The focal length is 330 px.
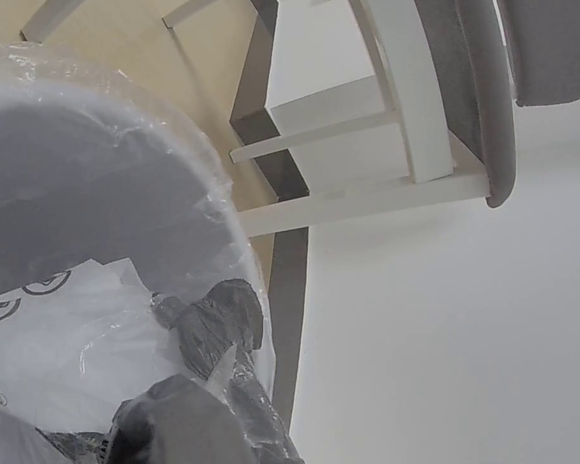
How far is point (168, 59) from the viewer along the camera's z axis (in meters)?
0.60

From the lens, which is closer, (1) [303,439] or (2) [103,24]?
(2) [103,24]

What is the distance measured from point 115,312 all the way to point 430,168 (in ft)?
1.01

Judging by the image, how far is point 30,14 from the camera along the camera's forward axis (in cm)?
31.2

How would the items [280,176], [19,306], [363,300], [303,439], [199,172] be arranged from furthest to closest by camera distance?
1. [280,176]
2. [363,300]
3. [303,439]
4. [199,172]
5. [19,306]

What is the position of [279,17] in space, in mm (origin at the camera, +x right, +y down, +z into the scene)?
(8, -783, 1154)

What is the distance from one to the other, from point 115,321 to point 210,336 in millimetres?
37

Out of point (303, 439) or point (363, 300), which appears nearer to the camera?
point (303, 439)

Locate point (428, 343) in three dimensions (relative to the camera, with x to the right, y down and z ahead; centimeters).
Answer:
(27.7, 20.1, 63.0)

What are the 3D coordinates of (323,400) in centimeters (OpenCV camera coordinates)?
(8.2, 32.6, 62.3)

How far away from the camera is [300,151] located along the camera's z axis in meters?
0.86

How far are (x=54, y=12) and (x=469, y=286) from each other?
31.93 inches

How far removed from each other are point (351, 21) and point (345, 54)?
0.22 metres

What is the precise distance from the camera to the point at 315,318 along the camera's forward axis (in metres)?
0.74

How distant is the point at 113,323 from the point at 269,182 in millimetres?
861

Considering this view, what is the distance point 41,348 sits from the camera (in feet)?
0.29

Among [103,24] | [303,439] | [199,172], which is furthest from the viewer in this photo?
[303,439]

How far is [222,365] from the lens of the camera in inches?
4.09

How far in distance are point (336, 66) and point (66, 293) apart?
0.81m

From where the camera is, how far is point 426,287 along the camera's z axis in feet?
2.30

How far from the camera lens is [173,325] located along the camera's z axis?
0.11m

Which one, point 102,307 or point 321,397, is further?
point 321,397

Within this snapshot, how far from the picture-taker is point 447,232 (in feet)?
2.48
